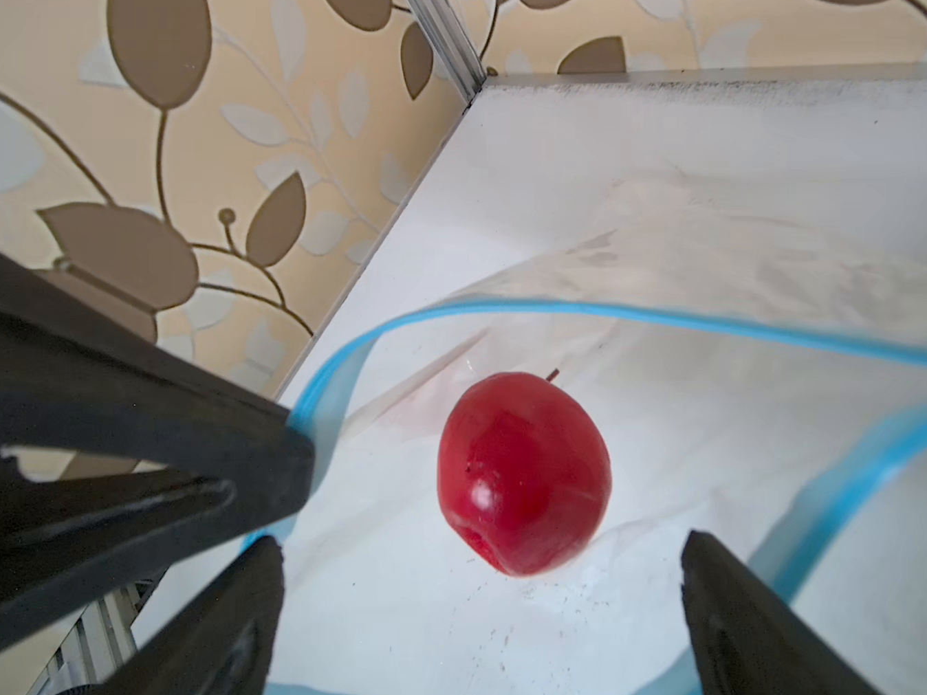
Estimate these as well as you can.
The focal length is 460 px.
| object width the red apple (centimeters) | 6.1 |
